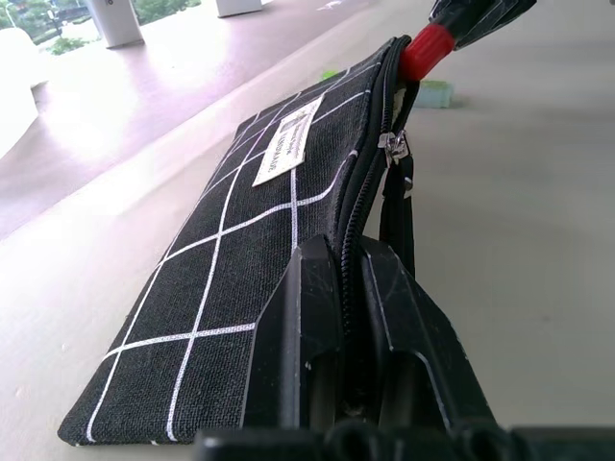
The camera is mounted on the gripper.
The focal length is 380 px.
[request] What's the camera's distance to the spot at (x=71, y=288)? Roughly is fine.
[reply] 19 cm
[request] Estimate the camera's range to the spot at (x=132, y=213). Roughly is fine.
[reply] 23 cm
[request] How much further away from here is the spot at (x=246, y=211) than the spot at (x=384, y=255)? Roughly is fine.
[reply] 7 cm
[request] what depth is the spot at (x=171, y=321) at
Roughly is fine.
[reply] 14 cm
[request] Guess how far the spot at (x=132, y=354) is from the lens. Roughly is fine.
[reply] 14 cm
